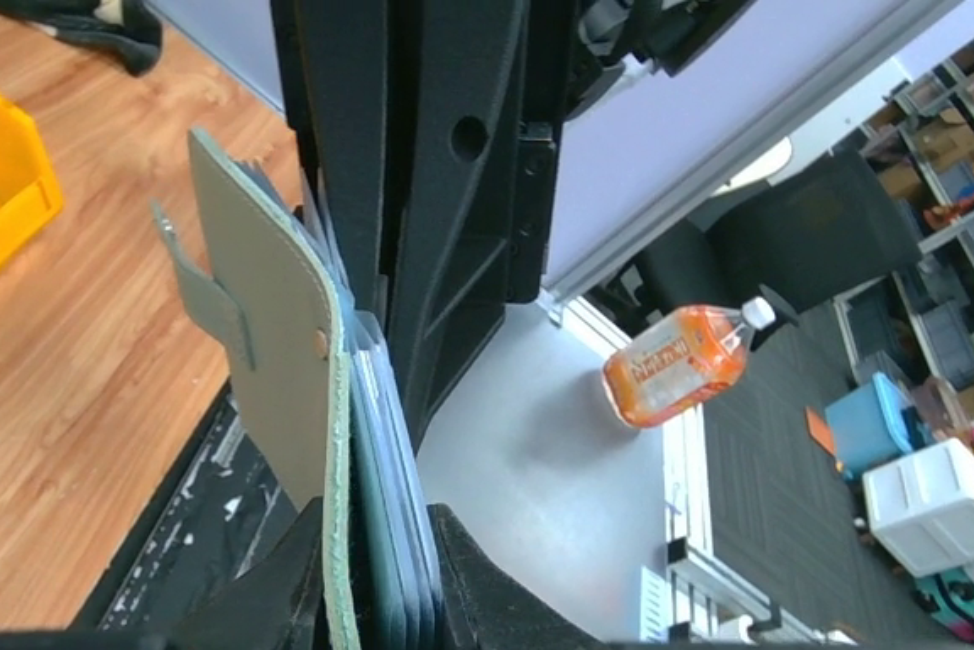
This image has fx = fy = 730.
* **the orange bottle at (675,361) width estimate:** 106 millimeters
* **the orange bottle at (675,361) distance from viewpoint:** 829 millimeters
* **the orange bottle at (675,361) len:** 199 millimeters
